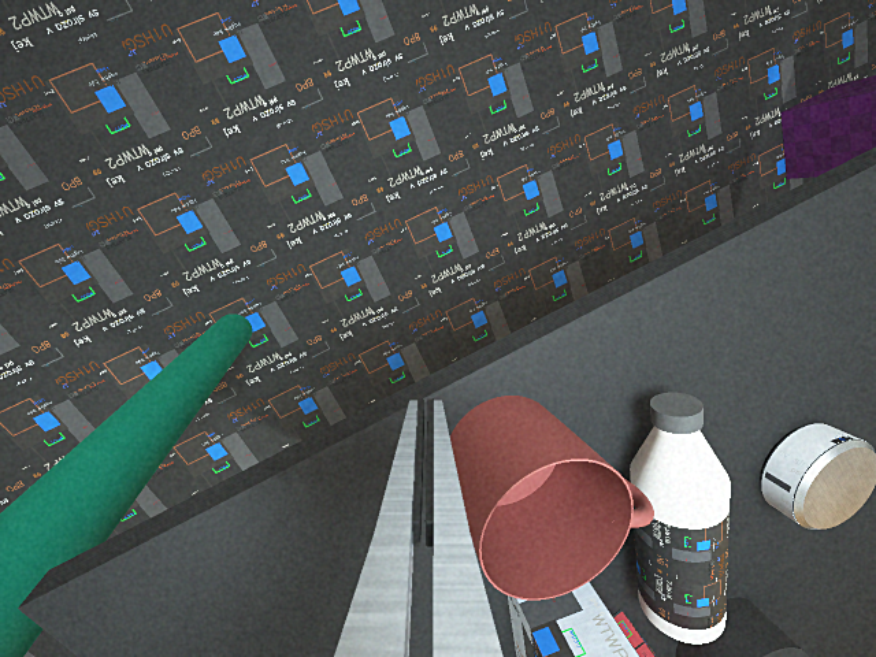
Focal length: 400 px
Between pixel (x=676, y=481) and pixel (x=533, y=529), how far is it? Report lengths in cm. 9.7
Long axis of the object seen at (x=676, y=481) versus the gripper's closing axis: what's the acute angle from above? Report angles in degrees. 77
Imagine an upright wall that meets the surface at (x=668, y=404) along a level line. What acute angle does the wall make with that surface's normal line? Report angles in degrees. 90
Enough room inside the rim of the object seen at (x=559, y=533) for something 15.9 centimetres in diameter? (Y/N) N
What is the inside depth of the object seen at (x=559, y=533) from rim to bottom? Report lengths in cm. 7.0
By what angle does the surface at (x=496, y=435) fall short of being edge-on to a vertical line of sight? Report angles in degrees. 2
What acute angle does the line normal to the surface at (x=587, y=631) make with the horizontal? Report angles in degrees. 0
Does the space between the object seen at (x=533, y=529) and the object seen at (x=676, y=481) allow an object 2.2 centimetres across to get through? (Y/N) N
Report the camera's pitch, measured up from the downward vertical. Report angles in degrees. 21
